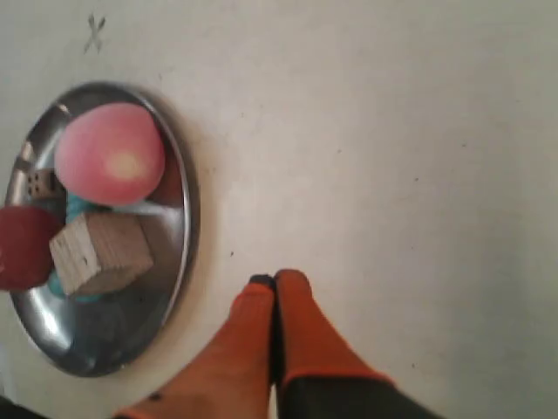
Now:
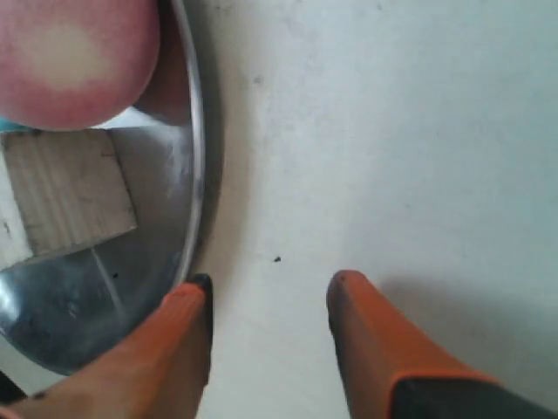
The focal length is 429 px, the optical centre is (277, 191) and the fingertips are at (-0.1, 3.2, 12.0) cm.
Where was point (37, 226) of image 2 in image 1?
[102, 256]
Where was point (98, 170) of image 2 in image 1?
[131, 232]
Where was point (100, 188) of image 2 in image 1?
[133, 241]
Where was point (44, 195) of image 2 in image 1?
[105, 242]
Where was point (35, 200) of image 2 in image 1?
[101, 244]
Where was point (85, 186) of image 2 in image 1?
[125, 239]
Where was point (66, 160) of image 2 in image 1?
[115, 226]
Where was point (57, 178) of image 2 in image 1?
[111, 235]
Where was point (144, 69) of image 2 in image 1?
[158, 173]
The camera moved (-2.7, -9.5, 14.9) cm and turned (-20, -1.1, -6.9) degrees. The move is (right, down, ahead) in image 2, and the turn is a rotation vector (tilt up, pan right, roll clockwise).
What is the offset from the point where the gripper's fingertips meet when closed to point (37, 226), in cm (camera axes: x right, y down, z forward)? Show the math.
Same point in image 1: (102, 256)
Lens distortion: small
With the camera's turn undone = (102, 256) rotated by (20, 1.1, 6.9) degrees = (111, 84)
Parallax in y = 84 − 226 = -142 px
Pixels from centre = 84 − 191 = -107 px
Depth = (focal length × move down − pixels from centre × move ahead) / parallax = (429 × (-9.5) − (-107) × 14.9) / (-142) = (-4075.5 − (-1594.3)) / (-142) = -2481.2 / (-142) = 17.5 cm
Right of the camera = (x − centre x) × depth / focal length = (37 − 277) × 17.5 / 429 = -9.8 cm
Down from the camera = (y − centre y) × depth / focal length = (226 − 191) × 17.5 / 429 = 1.4 cm
From the fingertips = (right, down, depth) − fingertips = (-9.8, 1.4, 17.5) − (-0.1, 3.2, 12.0) = (-9.7, -1.8, 5.5) cm
Between the fingers? no
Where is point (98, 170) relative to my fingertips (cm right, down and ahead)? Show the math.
Same point in image 1: (131, 232)
Lens distortion: small
With the camera's turn undone = (131, 232) rotated by (20, 1.1, 6.9) degrees = (140, 62)
Parallax in y = 62 − 170 = -108 px
Pixels from centre = 62 − 191 = -129 px
Depth = (focal length × move down − pixels from centre × move ahead) / parallax = (429 × (-9.5) − (-129) × 14.9) / (-108) = (-4075.5 − (-1922.1)) / (-108) = -2153.4 / (-108) = 19.9 cm
Right of the camera = (x − centre x) × depth / focal length = (98 − 277) × 19.9 / 429 = -8.3 cm
Down from the camera = (y − centre y) × depth / focal length = (170 − 191) × 19.9 / 429 = -1.0 cm
From the fingertips = (right, down, depth) − fingertips = (-8.3, -1.0, 19.9) − (-0.1, 3.2, 12.0) = (-8.2, -4.2, 7.9) cm
Between the fingers? no
